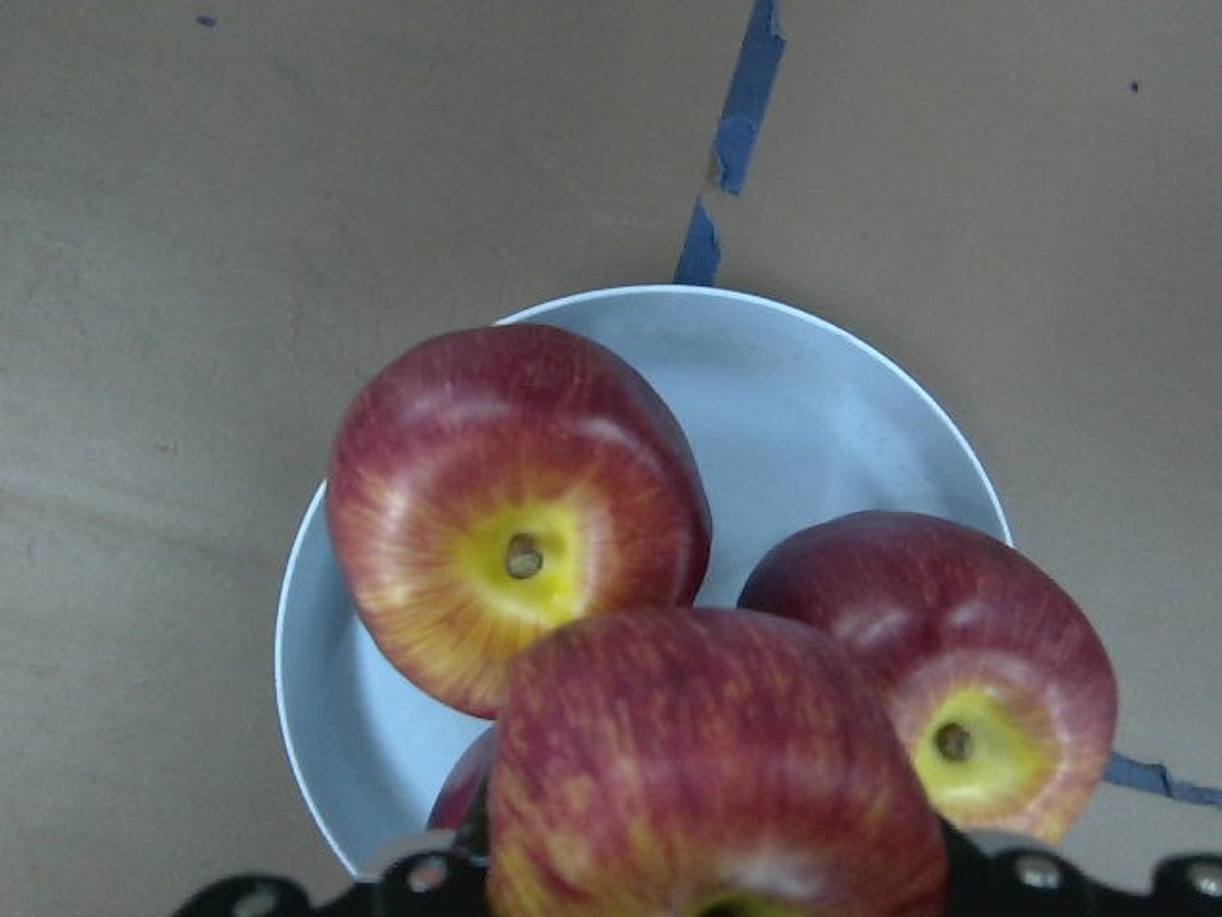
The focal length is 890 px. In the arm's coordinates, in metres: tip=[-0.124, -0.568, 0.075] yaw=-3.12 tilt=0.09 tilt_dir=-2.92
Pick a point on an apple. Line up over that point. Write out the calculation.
Apple: pixel (990, 669)
Where the gripper would land: (638, 654)
Offset right in the picture ≈ 0.058 m
Offset up in the picture ≈ 0.017 m
Picture right, in the arm's axes = (cos(yaw), sin(yaw)) = (cos(-3.12), sin(-3.12)) = (-1.000, -0.022)
Picture up, in the arm's axes = (-sin(yaw), cos(yaw)) = (0.022, -1.000)
Move = offset right · picture right + offset up · picture up = 0.058 · (-1.000, -0.022) + 0.017 · (0.022, -1.000) = (-0.058, -0.018) m
Target = tip + move = (-0.124, -0.568) + (-0.058, -0.018) = (-0.182, -0.586) m
Distance to move = √((-0.058)² + (-0.018)²) = 0.061 m
Lined up to begin with (within 0.02 m)? 0.061 ≥ 0.02, so no
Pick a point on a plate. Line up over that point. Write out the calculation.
Plate: pixel (808, 428)
Where the gripper would land: (638, 654)
Offset right in the picture ≈ 0.043 m
Offset up in the picture ≈ 0.059 m
Picture right, in the arm's axes = (cos(yaw), sin(yaw)) = (cos(-3.12), sin(-3.12)) = (-1.000, -0.022)
Picture up, in the arm's axes = (-sin(yaw), cos(yaw)) = (0.022, -1.000)
Move = offset right · picture right + offset up · picture up = 0.043 · (-1.000, -0.022) + 0.059 · (0.022, -1.000) = (-0.042, -0.060) m
Target = tip + move = (-0.124, -0.568) + (-0.042, -0.060) = (-0.166, -0.628) m
Distance to move = √((-0.042)² + (-0.060)²) = 0.073 m
Lined up to begin with (within 0.02 m)? 0.073 ≥ 0.02, so no
